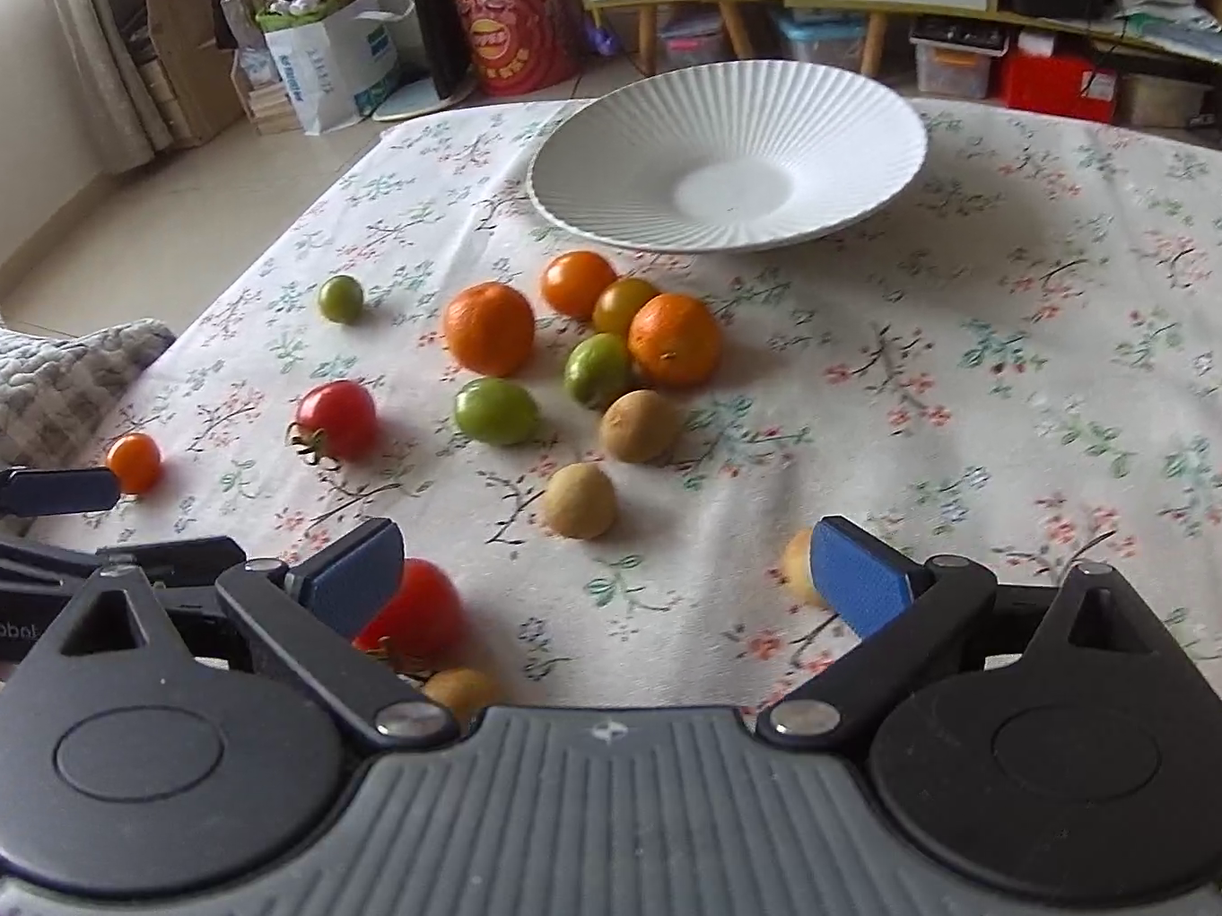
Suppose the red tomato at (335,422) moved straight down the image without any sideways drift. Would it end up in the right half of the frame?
no
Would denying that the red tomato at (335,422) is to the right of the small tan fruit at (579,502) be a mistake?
no
